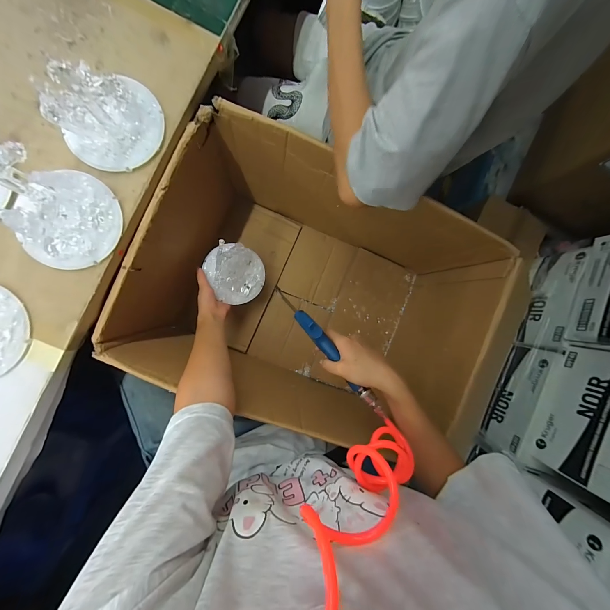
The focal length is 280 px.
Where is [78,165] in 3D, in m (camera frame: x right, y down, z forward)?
(-0.313, -0.192, 0.380)

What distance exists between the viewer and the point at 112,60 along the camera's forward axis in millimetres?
390

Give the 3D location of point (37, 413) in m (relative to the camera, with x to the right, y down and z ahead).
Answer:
(-0.371, 0.150, 0.382)

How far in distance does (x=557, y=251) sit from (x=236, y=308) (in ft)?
4.49

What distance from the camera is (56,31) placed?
0.38m

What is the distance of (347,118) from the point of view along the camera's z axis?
1.130 feet

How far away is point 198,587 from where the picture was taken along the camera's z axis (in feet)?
0.64

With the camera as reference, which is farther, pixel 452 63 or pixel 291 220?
pixel 291 220

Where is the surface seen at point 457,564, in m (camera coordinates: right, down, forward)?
(0.122, 0.208, 0.221)

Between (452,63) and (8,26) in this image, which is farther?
(8,26)

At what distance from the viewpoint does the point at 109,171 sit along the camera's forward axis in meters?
0.38

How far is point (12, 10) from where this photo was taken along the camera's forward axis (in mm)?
370

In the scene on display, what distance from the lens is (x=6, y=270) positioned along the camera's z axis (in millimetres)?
376

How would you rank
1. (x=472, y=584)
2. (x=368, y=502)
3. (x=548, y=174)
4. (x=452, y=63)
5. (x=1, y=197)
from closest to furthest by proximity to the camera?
(x=472, y=584)
(x=452, y=63)
(x=368, y=502)
(x=1, y=197)
(x=548, y=174)

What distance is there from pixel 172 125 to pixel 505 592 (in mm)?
611

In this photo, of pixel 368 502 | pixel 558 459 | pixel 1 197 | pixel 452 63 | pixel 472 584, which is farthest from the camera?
pixel 558 459

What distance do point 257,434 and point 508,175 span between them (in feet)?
5.35

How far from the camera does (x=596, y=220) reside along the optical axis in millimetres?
1081

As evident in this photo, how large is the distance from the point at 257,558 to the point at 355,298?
22.99 inches

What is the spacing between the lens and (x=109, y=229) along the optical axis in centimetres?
37.8

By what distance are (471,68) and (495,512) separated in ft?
1.45

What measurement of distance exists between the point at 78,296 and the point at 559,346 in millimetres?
1315

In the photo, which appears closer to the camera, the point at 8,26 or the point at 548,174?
the point at 8,26
